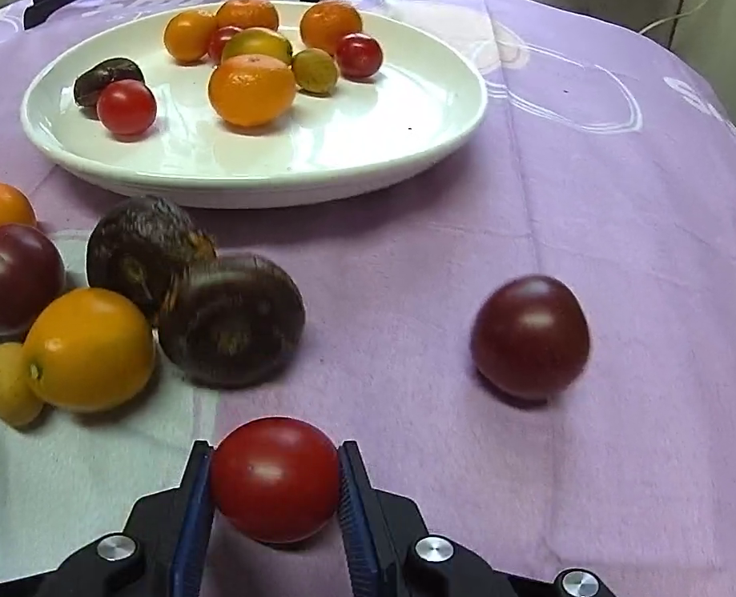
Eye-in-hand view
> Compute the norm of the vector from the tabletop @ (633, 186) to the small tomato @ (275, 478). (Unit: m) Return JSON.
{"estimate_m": 0.260}
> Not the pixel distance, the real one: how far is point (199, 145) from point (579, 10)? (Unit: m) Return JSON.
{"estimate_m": 1.056}
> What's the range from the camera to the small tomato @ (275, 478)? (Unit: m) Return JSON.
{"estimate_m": 0.099}
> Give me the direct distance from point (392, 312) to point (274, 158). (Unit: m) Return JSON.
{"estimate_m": 0.101}
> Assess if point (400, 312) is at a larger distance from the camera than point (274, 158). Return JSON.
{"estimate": false}
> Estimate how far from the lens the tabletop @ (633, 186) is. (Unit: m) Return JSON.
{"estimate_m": 0.257}
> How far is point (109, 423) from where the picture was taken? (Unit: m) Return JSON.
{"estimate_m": 0.133}
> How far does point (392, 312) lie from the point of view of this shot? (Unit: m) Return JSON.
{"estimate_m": 0.178}
